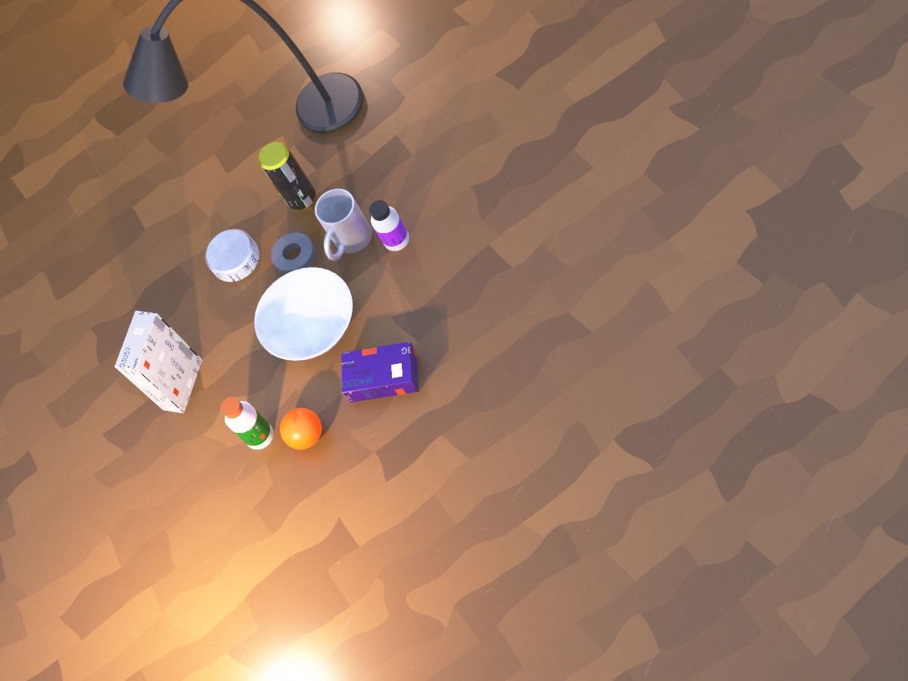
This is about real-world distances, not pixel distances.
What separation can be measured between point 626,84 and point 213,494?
93.1 centimetres

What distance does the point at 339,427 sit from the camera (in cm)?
216.0

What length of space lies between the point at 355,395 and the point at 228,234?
0.39 m

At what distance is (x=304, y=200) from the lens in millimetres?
2333

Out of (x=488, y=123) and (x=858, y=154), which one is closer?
(x=858, y=154)

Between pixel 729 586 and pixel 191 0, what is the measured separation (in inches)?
58.38

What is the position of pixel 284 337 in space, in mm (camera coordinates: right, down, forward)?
(-269, -5, 2247)

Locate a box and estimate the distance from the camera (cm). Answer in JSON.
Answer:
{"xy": [379, 371], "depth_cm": 213.9}

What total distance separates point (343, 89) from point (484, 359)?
585mm

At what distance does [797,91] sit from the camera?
87.05 inches

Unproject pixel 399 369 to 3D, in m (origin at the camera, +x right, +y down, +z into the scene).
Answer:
(-0.083, 0.044, 2.132)

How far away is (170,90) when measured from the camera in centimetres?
211.3

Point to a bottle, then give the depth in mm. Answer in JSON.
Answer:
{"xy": [247, 423], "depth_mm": 2106}

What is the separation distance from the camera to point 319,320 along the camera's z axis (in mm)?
2248

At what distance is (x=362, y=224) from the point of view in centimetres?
225.8

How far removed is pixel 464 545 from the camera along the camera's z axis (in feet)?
6.64

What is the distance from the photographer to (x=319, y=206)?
2.25m

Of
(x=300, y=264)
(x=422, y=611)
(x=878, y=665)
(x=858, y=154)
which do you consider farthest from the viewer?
(x=300, y=264)

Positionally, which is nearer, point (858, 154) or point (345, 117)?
point (858, 154)
